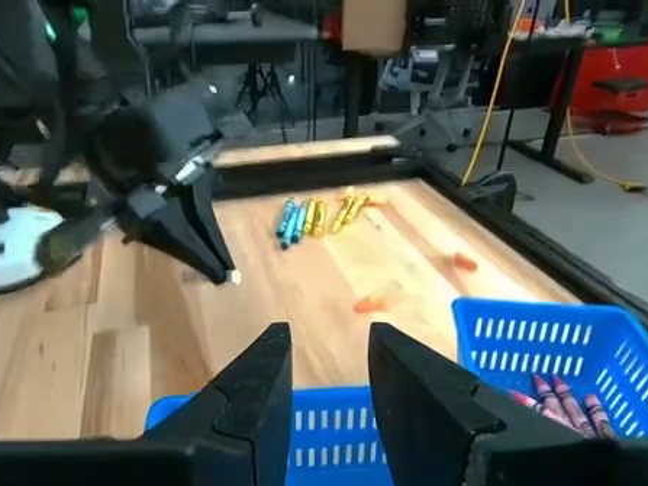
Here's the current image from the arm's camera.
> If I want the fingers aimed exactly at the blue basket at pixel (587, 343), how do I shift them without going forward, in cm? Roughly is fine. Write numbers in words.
eighteen centimetres right, then ten centimetres down
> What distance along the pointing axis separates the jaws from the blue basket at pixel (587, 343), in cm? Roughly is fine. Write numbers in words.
seventeen centimetres
